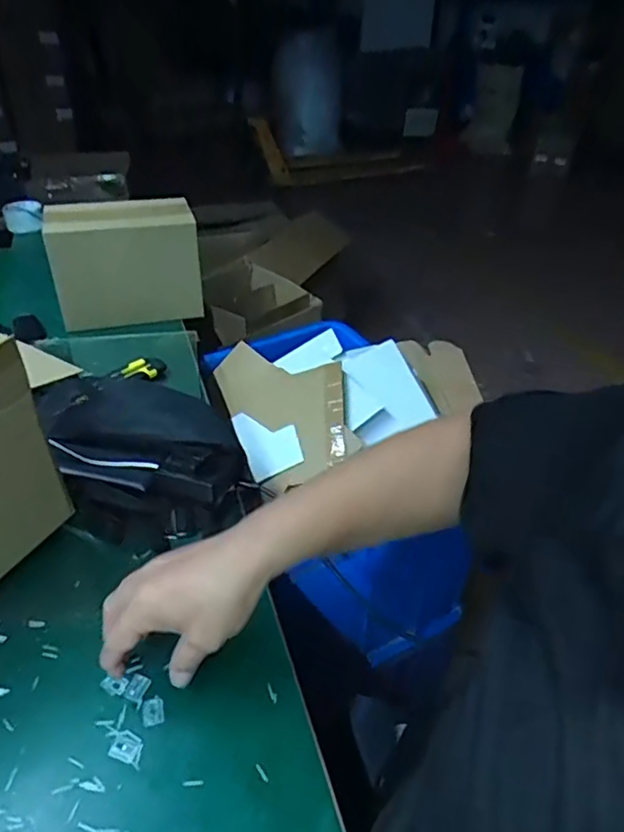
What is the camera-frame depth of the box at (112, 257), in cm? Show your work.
Opposite edges: (49, 265), (200, 265)
True span across the line of sight ≈ 25.3 cm
Span in pixels = 200 - 49 = 151 px
Focal length ≈ 580 px
Depth = focal length × true span / span in pixels = 580 × 25.3 / 151 = 97.2 cm
